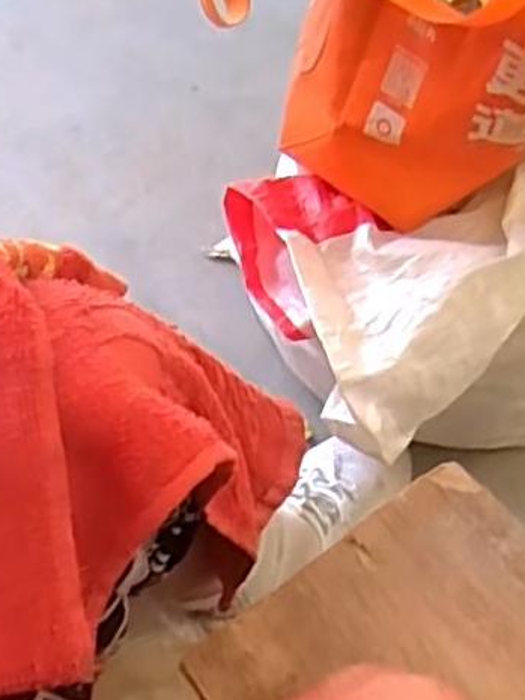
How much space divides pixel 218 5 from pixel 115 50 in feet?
1.932

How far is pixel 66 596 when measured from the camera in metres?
0.333

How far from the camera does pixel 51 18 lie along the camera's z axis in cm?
127.3

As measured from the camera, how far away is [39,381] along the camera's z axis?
1.061 feet

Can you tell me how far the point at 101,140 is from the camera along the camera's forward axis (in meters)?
1.092

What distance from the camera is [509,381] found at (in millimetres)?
654

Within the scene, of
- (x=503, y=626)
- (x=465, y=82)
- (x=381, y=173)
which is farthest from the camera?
(x=381, y=173)

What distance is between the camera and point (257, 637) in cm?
40.0

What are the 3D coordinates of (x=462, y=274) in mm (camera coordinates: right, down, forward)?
(122, -46, 554)

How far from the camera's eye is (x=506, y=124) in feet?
1.699

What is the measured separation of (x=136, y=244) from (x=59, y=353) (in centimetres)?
68.3

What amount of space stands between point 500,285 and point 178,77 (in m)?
0.745

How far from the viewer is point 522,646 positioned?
39.6 cm

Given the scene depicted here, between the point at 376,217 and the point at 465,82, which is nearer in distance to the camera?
the point at 465,82

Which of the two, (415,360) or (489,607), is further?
(415,360)

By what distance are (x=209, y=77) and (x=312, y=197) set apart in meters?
0.636

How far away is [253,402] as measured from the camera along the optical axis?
0.539 meters

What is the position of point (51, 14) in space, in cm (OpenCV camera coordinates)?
(-30.1, -47.8, 127.8)

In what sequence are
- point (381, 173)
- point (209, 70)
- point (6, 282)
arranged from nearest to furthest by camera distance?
point (6, 282)
point (381, 173)
point (209, 70)

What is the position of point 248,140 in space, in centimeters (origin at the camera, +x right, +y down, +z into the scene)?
(-1.6, -25.1, 108.4)

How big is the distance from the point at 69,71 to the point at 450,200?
2.457ft

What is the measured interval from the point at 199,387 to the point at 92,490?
0.082m

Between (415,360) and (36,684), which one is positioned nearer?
(36,684)
